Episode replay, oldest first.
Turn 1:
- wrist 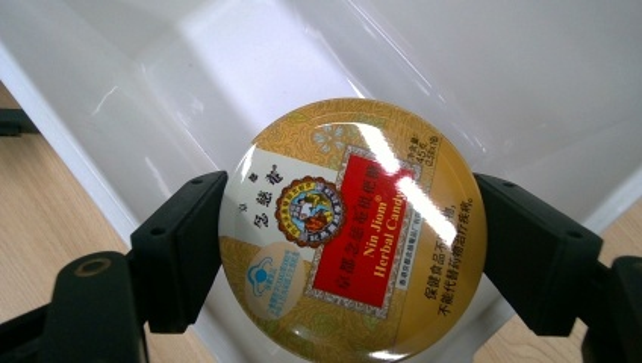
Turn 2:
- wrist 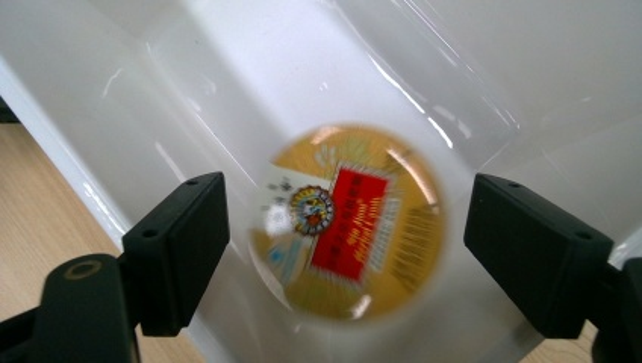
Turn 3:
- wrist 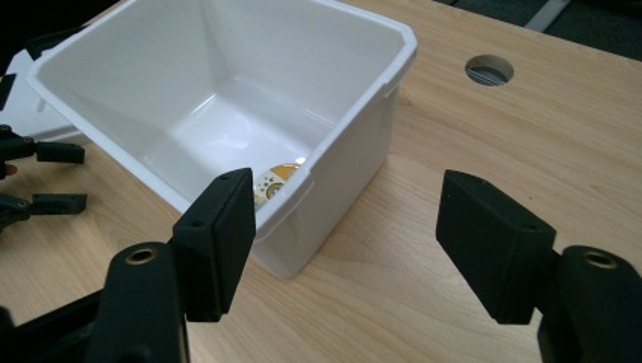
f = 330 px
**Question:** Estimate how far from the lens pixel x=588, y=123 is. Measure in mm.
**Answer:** 306

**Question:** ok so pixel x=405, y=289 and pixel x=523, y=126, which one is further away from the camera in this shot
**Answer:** pixel x=523, y=126

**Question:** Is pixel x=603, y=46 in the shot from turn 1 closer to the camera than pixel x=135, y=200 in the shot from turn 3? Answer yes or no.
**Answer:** Yes.

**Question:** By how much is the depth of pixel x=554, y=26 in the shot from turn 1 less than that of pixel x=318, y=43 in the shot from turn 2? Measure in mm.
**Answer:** 79

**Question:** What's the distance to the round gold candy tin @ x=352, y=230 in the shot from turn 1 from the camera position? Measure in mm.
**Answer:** 83

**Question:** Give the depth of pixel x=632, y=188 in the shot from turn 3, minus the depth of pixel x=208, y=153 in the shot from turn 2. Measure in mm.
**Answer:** 56

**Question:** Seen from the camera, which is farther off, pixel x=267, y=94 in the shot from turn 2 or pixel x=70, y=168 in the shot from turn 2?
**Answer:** pixel x=267, y=94 in the shot from turn 2

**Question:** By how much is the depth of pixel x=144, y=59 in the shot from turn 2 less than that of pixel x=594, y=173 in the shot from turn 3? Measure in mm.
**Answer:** 63

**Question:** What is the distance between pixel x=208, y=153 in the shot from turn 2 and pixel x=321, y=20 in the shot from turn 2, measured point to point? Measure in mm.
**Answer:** 114

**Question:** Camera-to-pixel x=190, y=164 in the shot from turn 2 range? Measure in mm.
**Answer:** 205

